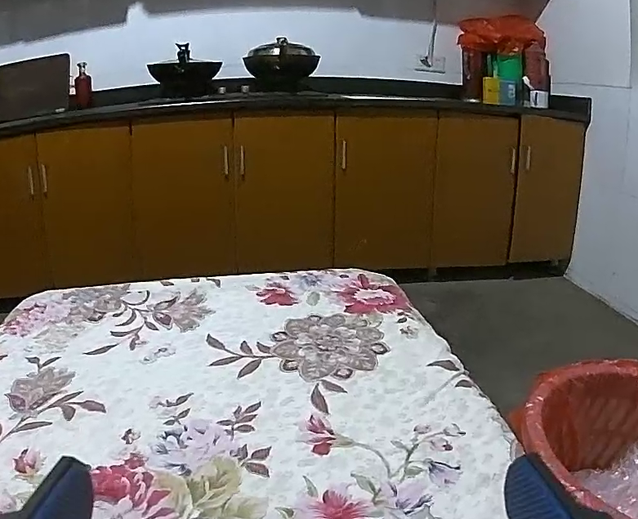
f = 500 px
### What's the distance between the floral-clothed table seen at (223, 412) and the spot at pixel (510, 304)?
172.3 cm

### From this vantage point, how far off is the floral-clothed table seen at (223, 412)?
41.9 cm

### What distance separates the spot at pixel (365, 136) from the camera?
187.8 cm

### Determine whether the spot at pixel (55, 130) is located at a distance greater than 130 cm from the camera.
yes

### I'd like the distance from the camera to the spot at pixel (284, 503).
31.3 cm

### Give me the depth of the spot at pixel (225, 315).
60.6 cm

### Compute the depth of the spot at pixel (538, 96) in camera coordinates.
214.9 cm

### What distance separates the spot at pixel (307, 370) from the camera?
48.8 cm

